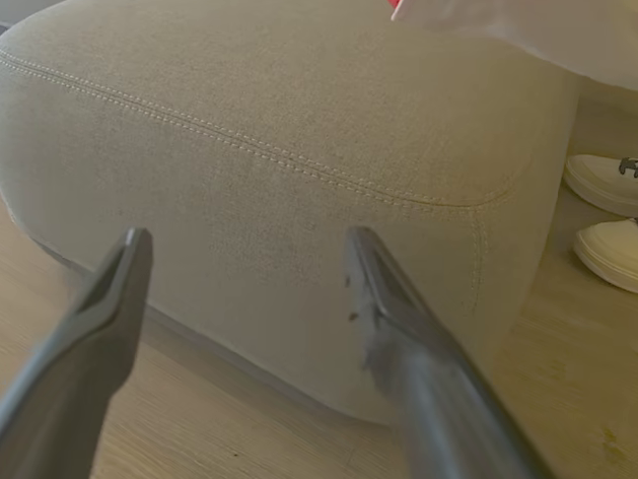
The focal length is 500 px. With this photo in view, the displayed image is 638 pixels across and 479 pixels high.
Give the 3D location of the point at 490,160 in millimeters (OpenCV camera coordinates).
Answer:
(121, -56, 367)

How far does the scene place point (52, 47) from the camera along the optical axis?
1.434ft

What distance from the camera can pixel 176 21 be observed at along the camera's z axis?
0.447 meters

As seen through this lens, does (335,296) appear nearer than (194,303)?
Yes

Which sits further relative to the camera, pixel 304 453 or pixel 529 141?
pixel 304 453

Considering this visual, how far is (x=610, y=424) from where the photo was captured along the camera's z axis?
63.0cm

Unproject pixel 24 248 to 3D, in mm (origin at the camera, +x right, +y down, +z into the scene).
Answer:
(-441, 16, 711)

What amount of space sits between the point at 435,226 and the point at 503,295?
85 mm

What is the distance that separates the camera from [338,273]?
36.6cm

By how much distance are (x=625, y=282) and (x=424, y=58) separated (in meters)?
0.563

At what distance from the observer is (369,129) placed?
1.185ft

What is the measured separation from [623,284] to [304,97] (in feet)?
2.135

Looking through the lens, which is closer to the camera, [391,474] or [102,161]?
[102,161]

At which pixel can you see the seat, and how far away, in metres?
(245, 87), 0.385 metres

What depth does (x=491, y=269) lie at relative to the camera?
36.2 cm

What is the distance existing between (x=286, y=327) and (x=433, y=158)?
0.180m

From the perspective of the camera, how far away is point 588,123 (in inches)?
45.84

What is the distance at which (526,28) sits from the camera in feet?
0.640
